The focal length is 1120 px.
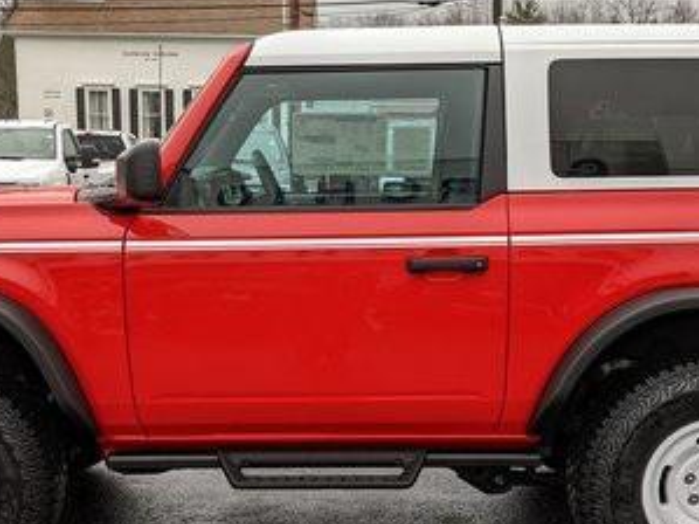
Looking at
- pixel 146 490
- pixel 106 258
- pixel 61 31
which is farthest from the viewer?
pixel 61 31

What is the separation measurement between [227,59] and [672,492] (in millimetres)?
2225

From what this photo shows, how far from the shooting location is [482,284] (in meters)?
3.82

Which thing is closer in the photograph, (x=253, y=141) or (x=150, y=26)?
(x=253, y=141)

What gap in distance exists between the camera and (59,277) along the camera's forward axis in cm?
387

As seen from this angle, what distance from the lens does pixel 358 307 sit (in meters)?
3.84

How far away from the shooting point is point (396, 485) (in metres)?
3.88

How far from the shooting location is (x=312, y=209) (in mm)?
3921

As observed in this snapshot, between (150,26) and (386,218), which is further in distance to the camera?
(150,26)

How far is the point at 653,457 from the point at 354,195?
1.39 m

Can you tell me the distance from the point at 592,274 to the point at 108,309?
5.48 ft

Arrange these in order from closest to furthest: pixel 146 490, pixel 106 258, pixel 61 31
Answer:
pixel 106 258
pixel 146 490
pixel 61 31

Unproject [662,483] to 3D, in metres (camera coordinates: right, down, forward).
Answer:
(1.12, 0.79, 3.98)

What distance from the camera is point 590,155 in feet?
12.9

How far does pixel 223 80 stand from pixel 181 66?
3947 centimetres

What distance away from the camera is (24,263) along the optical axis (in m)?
3.88

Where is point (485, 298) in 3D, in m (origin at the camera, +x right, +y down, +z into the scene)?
(0.46, 0.13, 3.83)

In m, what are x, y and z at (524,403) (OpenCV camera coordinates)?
(0.62, 0.50, 3.93)

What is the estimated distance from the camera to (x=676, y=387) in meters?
3.88

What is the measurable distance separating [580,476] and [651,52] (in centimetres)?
150

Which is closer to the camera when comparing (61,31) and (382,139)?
(382,139)

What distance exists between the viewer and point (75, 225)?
392cm

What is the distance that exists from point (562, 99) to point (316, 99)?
86cm
